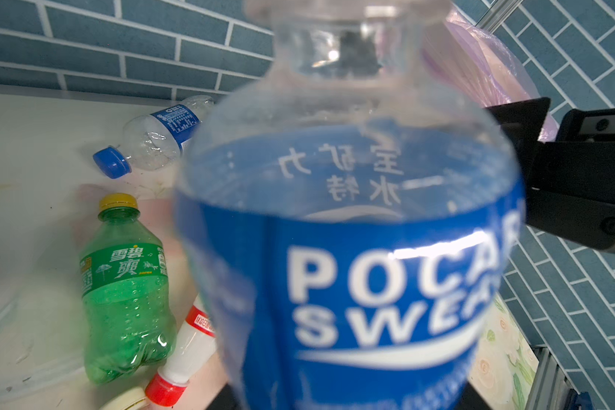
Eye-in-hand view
Input: If detections are sorted by top-left-origin y in ascending order, which comes first, the green Sprite bottle at (122, 262) or the white bottle at (157, 134)?
Output: the white bottle
Input: Ranked by vertical place in the image, with rank 1 nearest the top edge, which of the green Sprite bottle at (122, 262) or the blue cap at (110, 160) has the higher-numbered rank?
Output: the green Sprite bottle
Input: Panning which way, left or right, would carry the blue cap at (110, 160) out of view before it ever reaches the centre?
Output: right
